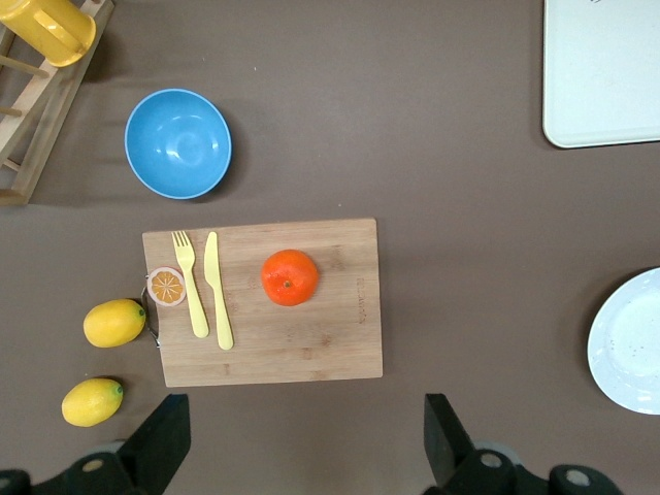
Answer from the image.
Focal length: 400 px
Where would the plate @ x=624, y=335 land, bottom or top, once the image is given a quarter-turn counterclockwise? Top
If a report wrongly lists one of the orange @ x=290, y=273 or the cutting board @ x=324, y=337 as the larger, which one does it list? The orange
